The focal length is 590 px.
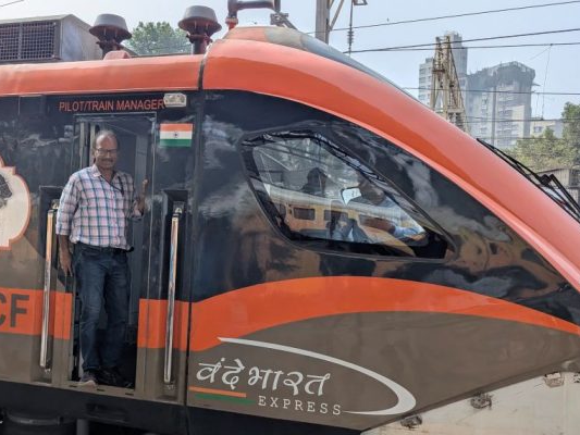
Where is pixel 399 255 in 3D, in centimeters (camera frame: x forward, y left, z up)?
(296, -54, -18)

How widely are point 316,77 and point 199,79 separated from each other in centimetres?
64

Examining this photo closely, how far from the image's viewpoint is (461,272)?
2867mm

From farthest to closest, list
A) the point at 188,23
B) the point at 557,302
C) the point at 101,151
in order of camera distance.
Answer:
the point at 188,23 > the point at 101,151 > the point at 557,302

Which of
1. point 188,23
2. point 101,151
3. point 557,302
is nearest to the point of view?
point 557,302

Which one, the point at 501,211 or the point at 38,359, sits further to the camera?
the point at 38,359

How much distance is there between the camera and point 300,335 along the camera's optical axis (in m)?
3.02

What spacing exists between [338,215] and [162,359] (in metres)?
1.24

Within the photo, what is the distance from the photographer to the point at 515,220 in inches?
113

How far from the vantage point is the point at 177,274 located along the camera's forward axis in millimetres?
3206

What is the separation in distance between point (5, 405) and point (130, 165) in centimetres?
165

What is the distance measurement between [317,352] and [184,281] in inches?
31.7

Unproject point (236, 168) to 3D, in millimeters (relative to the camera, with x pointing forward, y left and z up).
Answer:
(3170, 286, 265)

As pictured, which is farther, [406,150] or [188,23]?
[188,23]

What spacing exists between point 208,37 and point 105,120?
1.06 meters

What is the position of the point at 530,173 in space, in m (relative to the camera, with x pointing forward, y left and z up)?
(3.66, -1.44, 0.26)

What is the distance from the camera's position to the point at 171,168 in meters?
3.27

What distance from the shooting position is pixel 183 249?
3.21 m

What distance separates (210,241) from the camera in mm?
3174

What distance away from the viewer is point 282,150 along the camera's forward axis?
10.3 feet

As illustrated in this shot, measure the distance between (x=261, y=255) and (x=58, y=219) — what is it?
47.3 inches

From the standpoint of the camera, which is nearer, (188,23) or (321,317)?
(321,317)

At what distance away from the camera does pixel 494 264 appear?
285 centimetres
